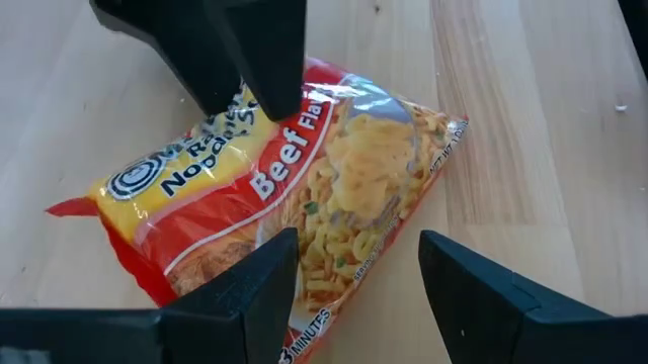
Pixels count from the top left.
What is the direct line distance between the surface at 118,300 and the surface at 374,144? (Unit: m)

About 0.122 m.

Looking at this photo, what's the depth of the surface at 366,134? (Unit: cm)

About 11.3 cm.

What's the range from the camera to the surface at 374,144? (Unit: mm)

About 112 mm.

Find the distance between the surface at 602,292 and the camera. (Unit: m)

About 0.108 m.

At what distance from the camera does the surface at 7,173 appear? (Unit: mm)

About 165 mm.

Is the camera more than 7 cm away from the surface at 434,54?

Yes.

